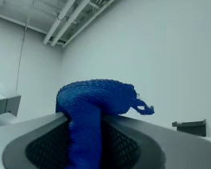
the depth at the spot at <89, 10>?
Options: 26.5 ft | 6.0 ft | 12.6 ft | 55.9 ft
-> 6.0 ft
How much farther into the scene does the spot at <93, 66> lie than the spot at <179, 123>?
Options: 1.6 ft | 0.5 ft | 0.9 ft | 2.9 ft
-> 2.9 ft
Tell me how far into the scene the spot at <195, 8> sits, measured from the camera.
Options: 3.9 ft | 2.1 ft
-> 2.1 ft
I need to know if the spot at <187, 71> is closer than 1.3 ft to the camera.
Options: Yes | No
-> No
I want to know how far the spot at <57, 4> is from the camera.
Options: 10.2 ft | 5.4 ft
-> 5.4 ft
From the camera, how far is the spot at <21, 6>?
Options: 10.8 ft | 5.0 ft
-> 5.0 ft
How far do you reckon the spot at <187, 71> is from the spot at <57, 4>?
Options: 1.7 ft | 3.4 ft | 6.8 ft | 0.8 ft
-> 6.8 ft
